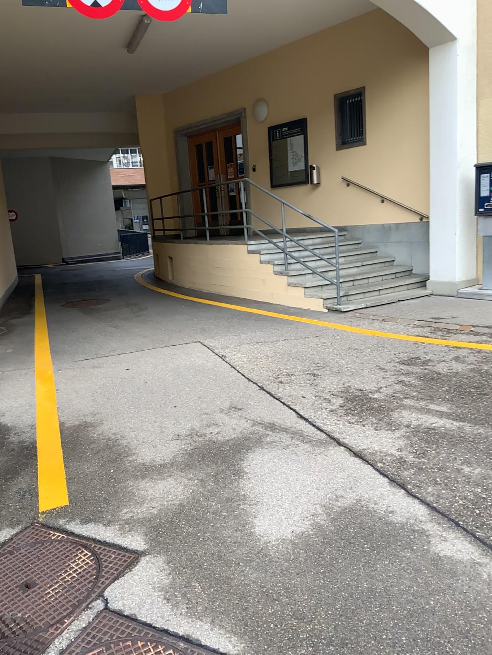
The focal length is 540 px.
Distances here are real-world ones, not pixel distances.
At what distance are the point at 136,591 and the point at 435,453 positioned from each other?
1.88m

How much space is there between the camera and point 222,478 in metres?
3.11

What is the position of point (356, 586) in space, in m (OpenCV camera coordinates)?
(0.45, 1.08, 2.20)

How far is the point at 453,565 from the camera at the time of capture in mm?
2283

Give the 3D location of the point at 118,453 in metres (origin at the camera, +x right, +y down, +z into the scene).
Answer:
(-0.82, 0.85, 3.50)

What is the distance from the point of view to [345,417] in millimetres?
3812

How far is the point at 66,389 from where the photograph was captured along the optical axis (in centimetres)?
470

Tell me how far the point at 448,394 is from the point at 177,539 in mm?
2455

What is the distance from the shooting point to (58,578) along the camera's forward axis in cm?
238

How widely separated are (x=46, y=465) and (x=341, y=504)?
5.03ft

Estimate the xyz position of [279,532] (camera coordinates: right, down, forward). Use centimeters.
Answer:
(16, 101, 259)

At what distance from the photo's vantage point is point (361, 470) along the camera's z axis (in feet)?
10.2

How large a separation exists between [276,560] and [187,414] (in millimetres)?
1781

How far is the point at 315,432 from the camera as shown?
3.61 metres

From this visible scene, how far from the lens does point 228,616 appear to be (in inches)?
82.2

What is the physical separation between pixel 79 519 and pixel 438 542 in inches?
69.1

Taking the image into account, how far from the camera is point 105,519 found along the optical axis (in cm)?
279
